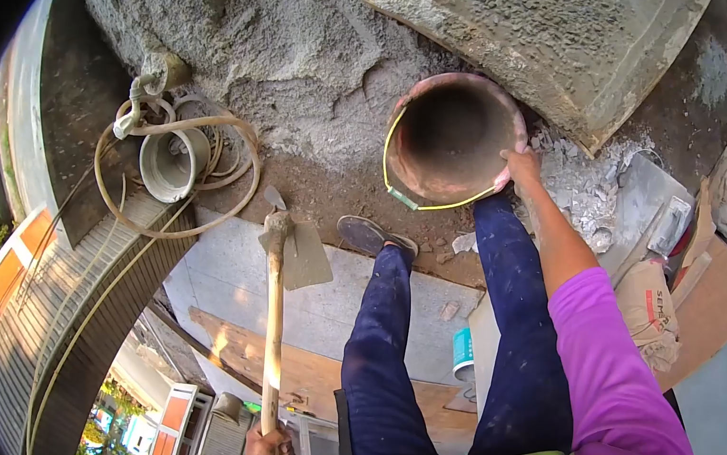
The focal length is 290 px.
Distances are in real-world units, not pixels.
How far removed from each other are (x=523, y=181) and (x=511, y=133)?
14.2 cm

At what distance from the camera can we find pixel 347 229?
929 mm

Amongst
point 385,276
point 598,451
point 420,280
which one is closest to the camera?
point 598,451

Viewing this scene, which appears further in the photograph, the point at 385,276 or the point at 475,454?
the point at 385,276

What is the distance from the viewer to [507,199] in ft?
2.323

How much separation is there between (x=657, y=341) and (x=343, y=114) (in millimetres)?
1081

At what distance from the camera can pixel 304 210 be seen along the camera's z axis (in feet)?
3.167

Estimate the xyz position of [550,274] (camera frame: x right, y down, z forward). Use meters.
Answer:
(0.276, 0.066, 0.366)

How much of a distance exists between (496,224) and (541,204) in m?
0.211

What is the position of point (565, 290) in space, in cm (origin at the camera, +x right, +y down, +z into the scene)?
(26.7, 8.0, 31.5)

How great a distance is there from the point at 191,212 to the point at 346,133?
75.3 cm

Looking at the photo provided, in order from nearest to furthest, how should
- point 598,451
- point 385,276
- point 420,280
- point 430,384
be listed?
point 598,451
point 385,276
point 420,280
point 430,384

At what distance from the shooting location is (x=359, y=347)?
584 mm

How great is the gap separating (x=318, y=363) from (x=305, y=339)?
25.1 cm

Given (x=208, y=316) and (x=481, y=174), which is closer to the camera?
(x=481, y=174)

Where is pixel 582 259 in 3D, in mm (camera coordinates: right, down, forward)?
(307, 39, 327)

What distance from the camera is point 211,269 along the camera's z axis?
127.7 centimetres

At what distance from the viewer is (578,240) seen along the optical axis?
347 millimetres

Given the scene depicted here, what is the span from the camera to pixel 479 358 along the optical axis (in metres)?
0.929

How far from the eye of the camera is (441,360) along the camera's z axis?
51.72 inches

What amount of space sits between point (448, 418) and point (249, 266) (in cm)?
177.6

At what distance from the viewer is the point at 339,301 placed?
3.950 feet

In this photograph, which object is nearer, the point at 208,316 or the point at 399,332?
the point at 399,332
